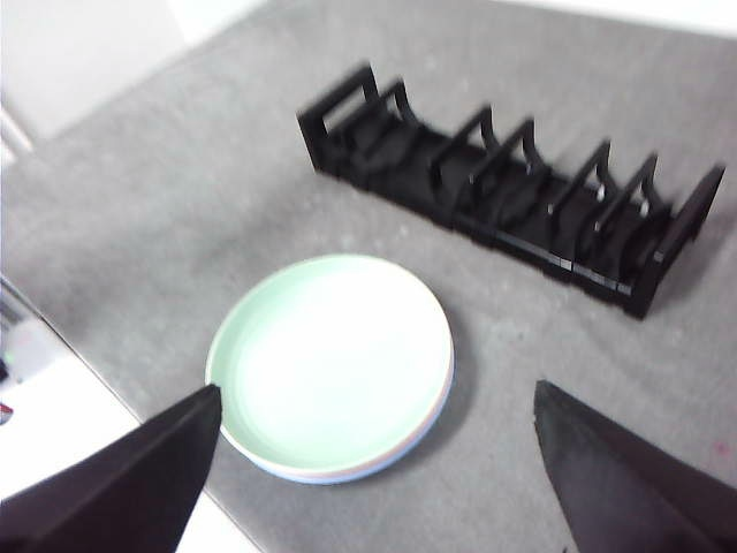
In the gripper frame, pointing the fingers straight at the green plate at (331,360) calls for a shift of 1.6 inches to the left and 6.3 inches down.
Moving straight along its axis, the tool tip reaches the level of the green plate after 11.4 inches.
